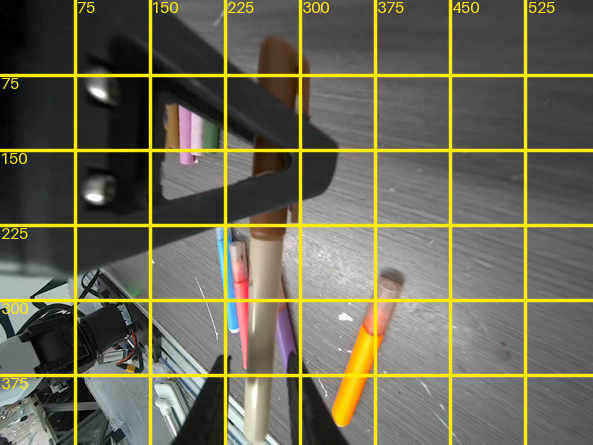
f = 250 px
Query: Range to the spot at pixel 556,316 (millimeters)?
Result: 145 mm
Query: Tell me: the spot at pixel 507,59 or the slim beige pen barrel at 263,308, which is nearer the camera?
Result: the slim beige pen barrel at 263,308
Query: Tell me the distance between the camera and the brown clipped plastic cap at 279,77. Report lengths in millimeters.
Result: 75 mm
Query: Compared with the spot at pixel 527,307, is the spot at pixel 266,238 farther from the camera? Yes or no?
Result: no
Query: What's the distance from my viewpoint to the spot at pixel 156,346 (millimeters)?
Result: 370 mm
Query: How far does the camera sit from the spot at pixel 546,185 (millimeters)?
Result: 134 mm
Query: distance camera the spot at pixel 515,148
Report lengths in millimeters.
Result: 135 mm
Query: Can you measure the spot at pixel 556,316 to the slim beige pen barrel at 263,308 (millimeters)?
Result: 151 mm
